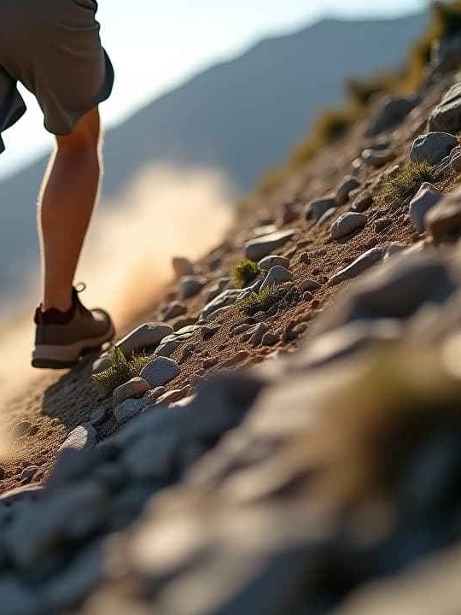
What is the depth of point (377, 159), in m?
4.449
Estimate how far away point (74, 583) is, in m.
1.400
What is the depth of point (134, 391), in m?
2.994
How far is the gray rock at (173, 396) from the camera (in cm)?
264.0
